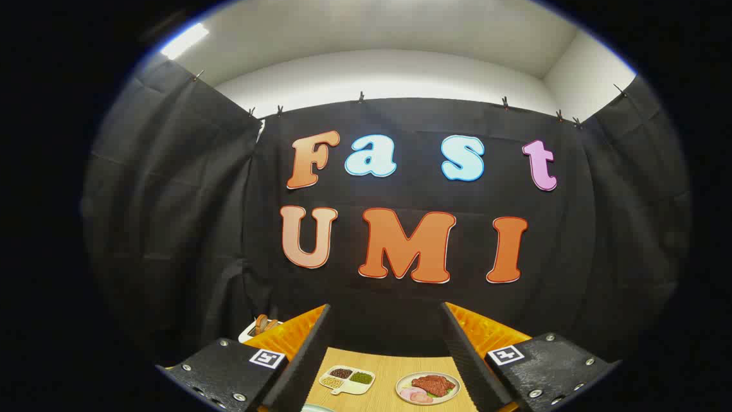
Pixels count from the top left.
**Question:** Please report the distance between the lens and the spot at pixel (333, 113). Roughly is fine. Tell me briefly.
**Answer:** I'd say 105 cm.

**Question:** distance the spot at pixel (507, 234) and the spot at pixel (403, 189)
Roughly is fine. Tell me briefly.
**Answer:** Approximately 48 cm.

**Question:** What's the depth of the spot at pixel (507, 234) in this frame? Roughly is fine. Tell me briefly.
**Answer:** I'd say 71 cm.

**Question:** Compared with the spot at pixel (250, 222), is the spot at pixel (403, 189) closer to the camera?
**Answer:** yes

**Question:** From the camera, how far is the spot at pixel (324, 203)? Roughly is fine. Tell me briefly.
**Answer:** Around 95 cm.

